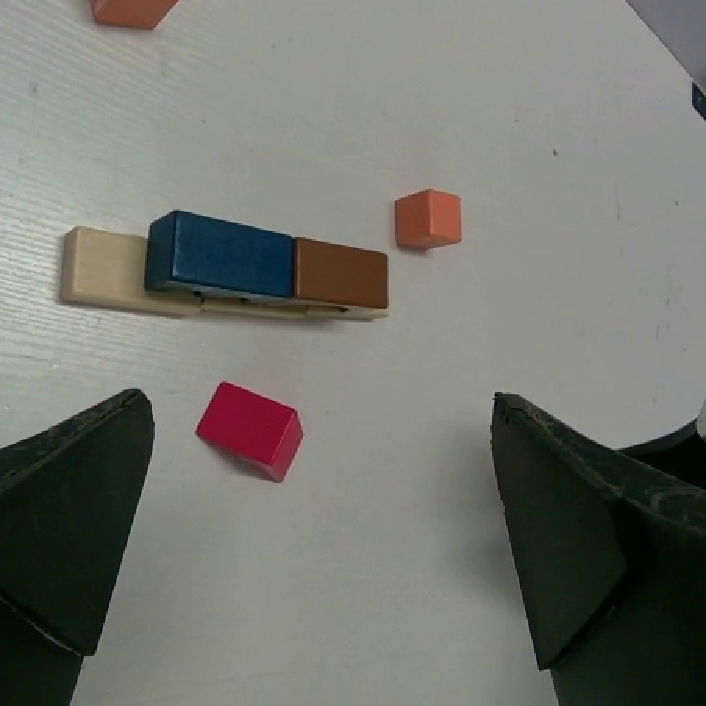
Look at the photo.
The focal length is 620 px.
1. Would cropping away the right half of this picture keep the pale tan block at (x=105, y=261) in view?
yes
2. If this image were projected onto a thin screen and watched from behind the screen, would the pale tan block at (x=105, y=261) appear to the left or right of the red block at (x=256, y=428)?
right
3. If the gripper's shell got scuffed by the blue block at (x=202, y=253), which side, right or left in the camera's view, would the scuff most likely be on?
left
